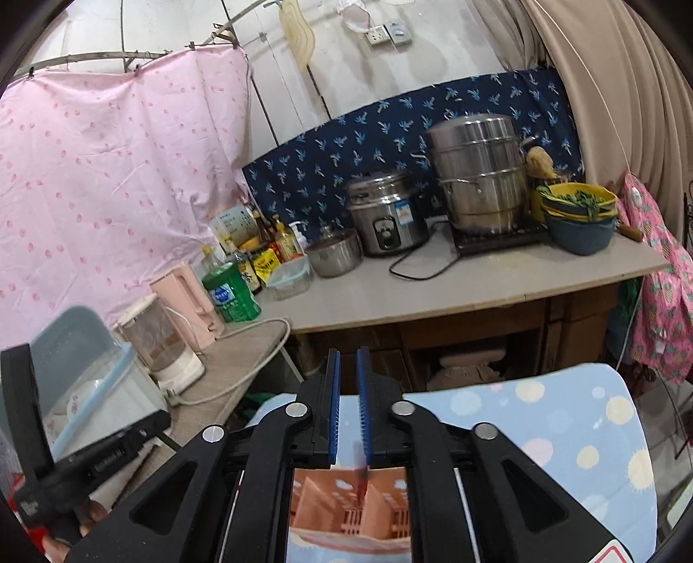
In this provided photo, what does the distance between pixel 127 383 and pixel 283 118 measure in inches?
47.37

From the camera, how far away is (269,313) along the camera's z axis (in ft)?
2.697

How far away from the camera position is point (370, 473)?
0.191 metres

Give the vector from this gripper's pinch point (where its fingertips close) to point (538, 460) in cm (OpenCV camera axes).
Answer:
(23.8, 17.7, 9.4)

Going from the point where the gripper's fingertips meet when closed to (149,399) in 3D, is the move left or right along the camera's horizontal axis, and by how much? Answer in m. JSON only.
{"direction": "left", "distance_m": 0.368}

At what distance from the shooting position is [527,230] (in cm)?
60.8

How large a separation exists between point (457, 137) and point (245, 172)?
97.0cm

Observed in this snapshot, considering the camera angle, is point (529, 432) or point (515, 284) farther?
point (515, 284)

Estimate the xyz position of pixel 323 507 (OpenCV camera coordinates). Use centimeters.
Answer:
(-2.7, 23.7, 22.3)

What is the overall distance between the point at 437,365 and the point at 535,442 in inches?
31.63

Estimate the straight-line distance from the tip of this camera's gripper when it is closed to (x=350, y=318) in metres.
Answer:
0.504

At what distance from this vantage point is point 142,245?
25.52 inches

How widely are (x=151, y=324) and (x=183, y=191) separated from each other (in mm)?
589

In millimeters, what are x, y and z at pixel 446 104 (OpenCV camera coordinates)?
(362, -686, 762)

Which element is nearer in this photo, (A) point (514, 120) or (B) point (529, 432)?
(B) point (529, 432)

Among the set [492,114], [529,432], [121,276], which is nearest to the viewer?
[529,432]

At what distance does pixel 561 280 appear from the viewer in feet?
1.496

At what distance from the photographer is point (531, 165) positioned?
0.609m

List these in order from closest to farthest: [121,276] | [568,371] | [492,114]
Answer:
[568,371], [492,114], [121,276]

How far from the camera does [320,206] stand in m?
1.156

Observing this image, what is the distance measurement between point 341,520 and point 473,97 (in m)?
1.202

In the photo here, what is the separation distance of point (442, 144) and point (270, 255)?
0.722 m

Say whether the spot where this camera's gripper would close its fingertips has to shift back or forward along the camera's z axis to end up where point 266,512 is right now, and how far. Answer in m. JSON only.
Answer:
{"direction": "back", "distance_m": 0.095}

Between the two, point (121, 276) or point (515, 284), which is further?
point (121, 276)

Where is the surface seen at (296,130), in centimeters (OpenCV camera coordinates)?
(-23.5, -73.7, 106.1)

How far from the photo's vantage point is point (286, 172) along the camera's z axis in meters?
1.086

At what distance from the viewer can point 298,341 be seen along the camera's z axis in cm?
81.7
